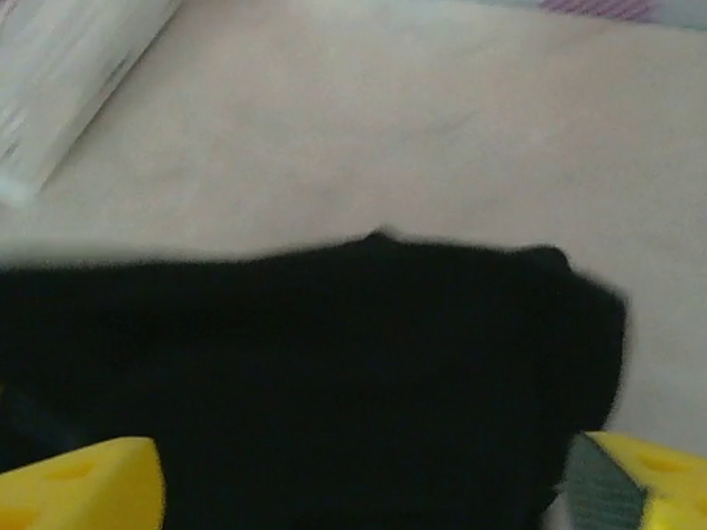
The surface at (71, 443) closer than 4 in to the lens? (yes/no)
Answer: no
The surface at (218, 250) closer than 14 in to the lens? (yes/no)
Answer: no
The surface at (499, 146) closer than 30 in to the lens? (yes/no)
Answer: yes
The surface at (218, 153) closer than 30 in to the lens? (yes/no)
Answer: yes
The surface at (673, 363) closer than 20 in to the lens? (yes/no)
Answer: yes
